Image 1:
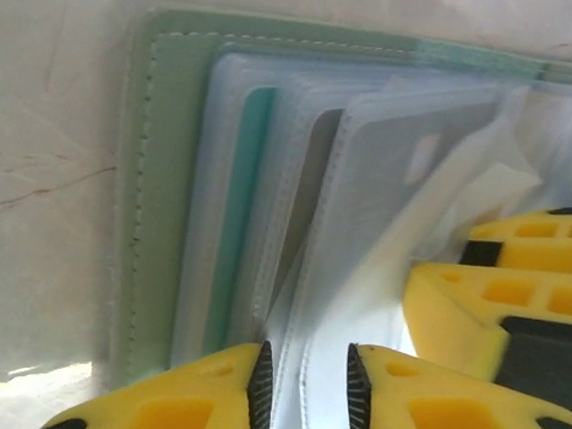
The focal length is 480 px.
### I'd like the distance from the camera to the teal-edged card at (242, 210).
~81 mm

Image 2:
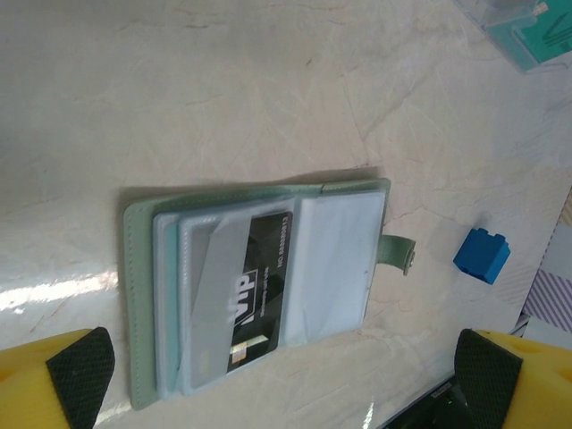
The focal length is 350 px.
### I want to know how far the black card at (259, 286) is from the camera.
~176 mm

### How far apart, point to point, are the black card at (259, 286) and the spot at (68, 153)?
~101 mm

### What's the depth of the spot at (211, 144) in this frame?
~149 mm

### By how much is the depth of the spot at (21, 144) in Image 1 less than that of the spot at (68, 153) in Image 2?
49 mm

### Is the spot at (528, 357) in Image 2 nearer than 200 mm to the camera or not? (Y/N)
Y

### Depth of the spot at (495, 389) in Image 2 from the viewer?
~77 mm

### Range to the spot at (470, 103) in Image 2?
~264 mm

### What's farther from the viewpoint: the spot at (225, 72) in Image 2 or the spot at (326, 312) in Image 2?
the spot at (326, 312) in Image 2

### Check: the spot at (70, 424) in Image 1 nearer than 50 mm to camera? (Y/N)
N

